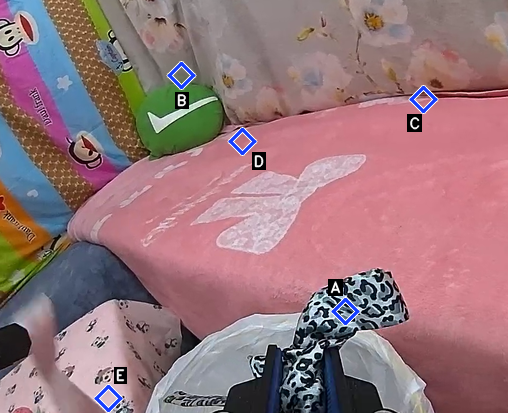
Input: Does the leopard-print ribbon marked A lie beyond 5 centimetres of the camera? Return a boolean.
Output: True
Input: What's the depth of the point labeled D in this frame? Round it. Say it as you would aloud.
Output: Ninety-seven centimetres
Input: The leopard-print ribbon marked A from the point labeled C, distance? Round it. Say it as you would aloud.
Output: Seventy-nine centimetres
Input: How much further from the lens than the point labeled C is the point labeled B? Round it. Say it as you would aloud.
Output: Fifty-eight centimetres
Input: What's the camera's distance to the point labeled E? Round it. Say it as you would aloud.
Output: Thirty-four centimetres
